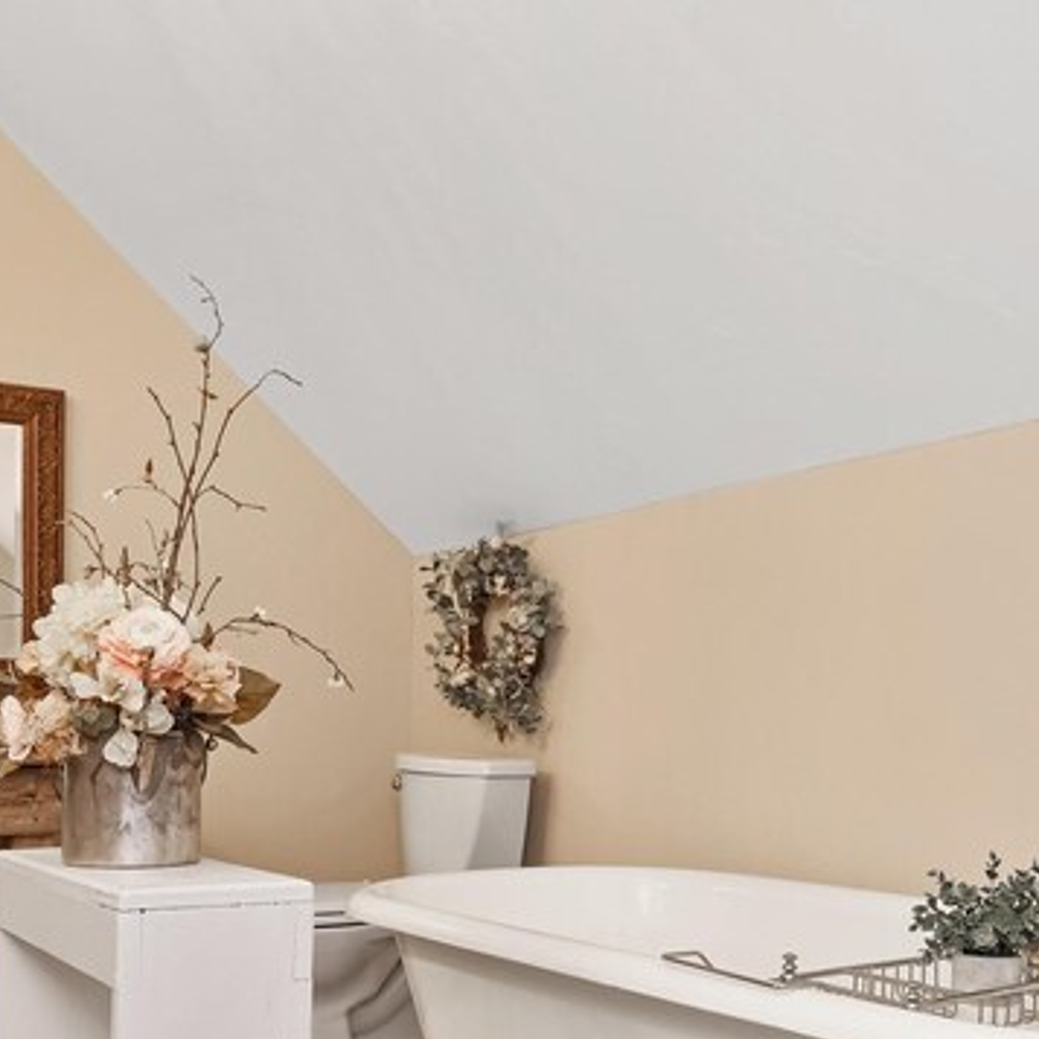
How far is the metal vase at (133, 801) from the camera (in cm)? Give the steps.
Edge pixels: (61, 800), (202, 800)
Actual size: about 18.1 cm
Size in the image = 202 - 61 = 141 px
Focal length: about 1510 px
Depth = focal length * actual size / size in the image = 1510 * 18.1 / 141 = 193.8 cm
